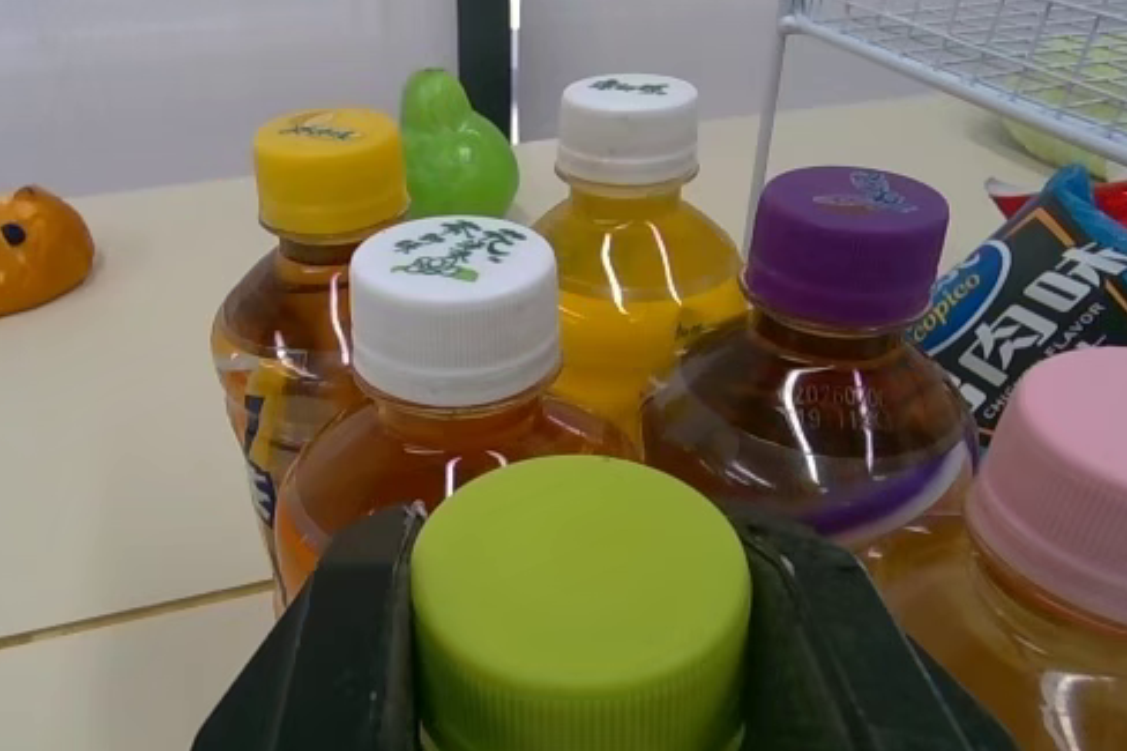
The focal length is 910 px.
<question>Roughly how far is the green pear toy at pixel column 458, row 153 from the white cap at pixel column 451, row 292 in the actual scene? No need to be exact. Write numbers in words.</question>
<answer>three hundred eighty-four millimetres</answer>
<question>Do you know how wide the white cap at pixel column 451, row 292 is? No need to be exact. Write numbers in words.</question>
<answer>twenty-nine millimetres</answer>
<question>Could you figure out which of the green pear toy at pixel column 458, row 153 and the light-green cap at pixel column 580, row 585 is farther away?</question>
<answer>the green pear toy</answer>
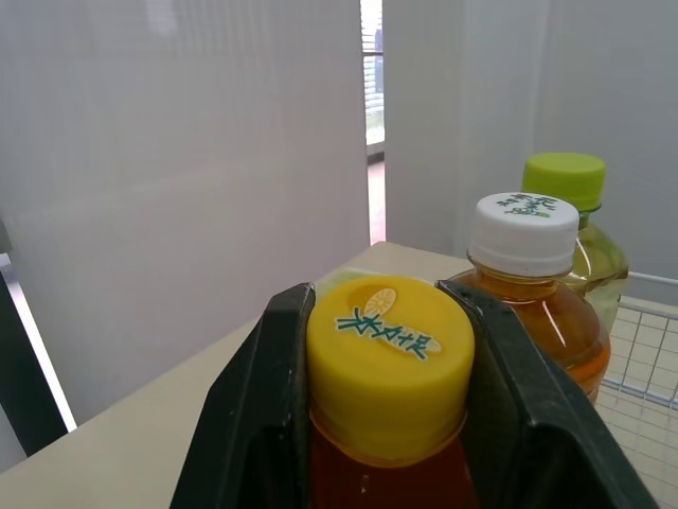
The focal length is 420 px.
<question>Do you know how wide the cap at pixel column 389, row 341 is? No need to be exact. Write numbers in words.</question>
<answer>twenty-seven millimetres</answer>
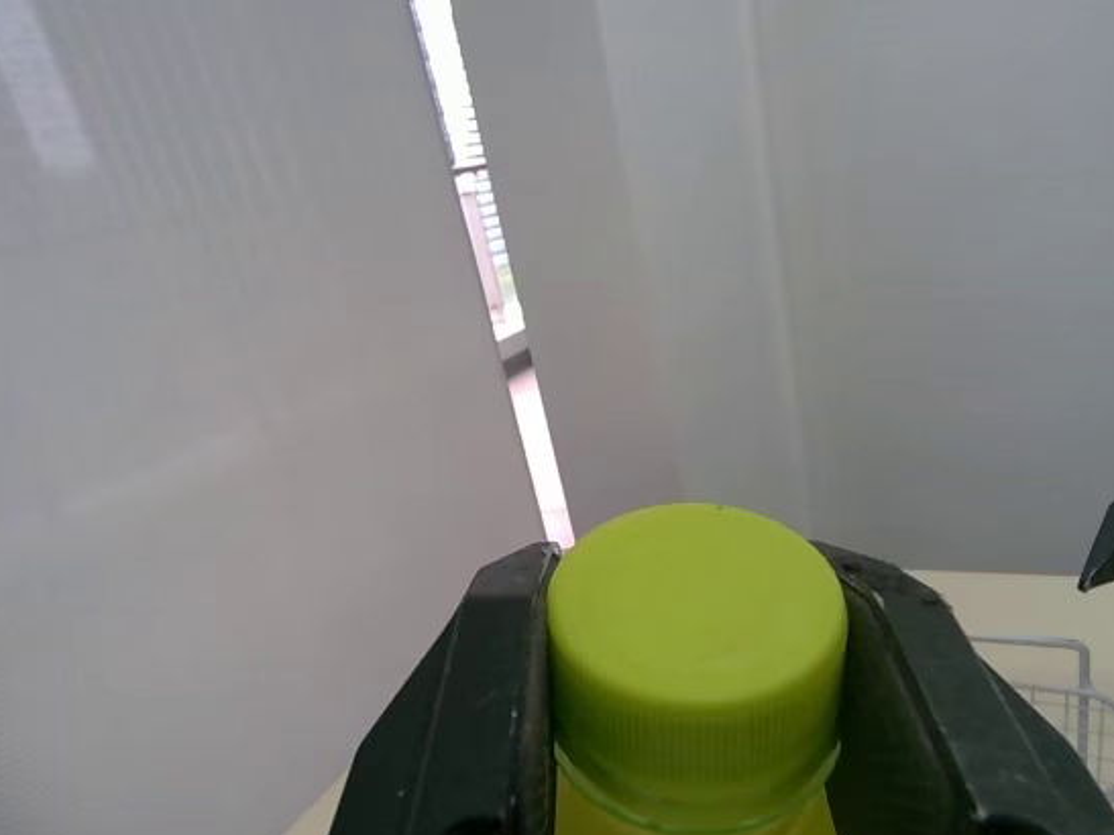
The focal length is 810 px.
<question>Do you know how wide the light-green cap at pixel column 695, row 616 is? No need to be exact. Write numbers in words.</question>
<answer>twenty-seven millimetres</answer>
